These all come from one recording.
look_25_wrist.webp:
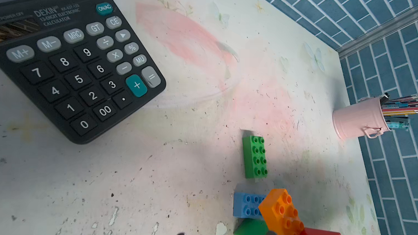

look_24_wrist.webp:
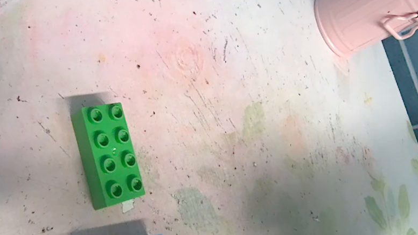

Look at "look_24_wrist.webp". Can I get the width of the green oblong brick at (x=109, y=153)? Approx. 3.6 centimetres
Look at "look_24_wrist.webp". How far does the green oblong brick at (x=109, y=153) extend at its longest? Approx. 6.3 centimetres
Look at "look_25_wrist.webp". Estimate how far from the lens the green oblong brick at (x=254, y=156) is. Approx. 29.7 centimetres
